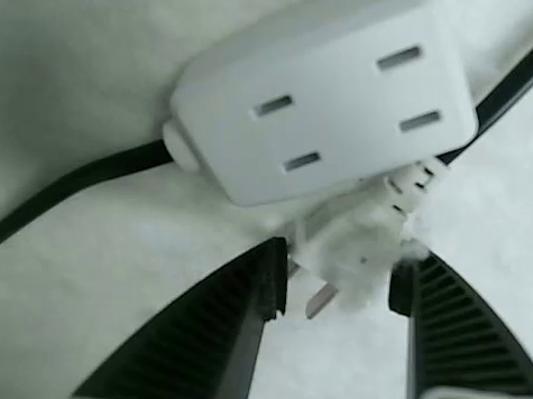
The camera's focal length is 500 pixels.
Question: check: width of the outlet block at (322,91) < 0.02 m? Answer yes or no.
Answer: No

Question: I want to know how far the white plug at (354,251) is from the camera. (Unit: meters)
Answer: 0.117 m

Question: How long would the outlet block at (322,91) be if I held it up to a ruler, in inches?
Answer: 2.2 in

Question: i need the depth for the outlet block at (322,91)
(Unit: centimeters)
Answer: 8.3 cm

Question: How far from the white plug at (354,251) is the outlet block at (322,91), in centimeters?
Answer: 4.7 cm

